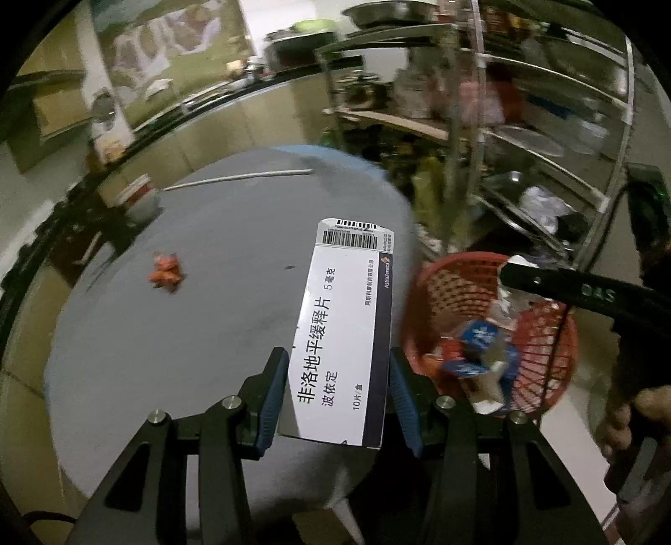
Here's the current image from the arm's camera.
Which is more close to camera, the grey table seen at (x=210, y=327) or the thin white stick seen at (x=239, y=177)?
The grey table.
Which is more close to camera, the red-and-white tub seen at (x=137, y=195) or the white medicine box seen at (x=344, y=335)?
The white medicine box.
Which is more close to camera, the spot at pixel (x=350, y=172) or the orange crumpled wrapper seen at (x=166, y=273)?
The orange crumpled wrapper seen at (x=166, y=273).
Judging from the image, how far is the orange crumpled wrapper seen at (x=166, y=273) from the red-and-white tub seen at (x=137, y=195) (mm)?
326 millimetres.
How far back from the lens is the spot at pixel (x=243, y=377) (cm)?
22.5 centimetres.
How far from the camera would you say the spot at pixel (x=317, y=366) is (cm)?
11.1 centimetres.
